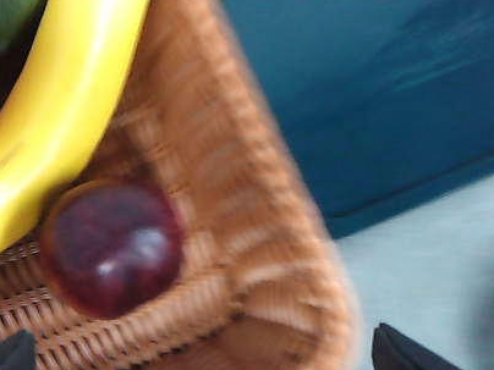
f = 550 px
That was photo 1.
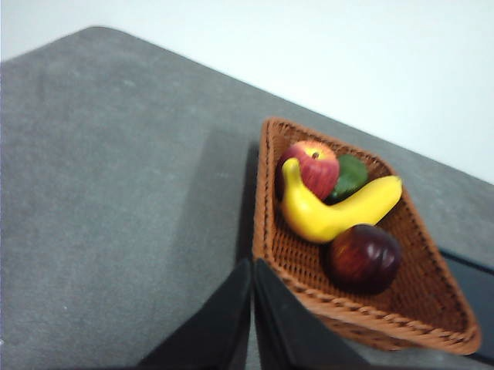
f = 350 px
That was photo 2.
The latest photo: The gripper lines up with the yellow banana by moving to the right.
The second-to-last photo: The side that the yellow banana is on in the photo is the left.
